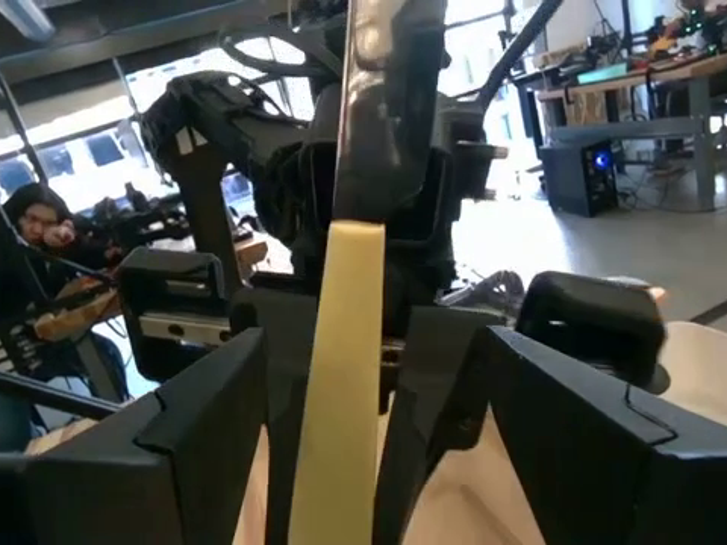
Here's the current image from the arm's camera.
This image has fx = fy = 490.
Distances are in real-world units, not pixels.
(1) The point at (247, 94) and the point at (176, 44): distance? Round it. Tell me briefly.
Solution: About 382 centimeters, straight-line.
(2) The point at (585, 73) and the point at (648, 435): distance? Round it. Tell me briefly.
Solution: About 417 centimeters, straight-line.
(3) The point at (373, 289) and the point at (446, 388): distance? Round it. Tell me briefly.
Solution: About 4 centimeters, straight-line.
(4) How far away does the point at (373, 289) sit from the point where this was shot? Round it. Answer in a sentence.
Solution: Its depth is about 12 centimeters.
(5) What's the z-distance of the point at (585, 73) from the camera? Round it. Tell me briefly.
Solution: Maybe 364 centimeters.
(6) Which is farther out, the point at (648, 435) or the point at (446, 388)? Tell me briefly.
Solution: The point at (446, 388), by depth.
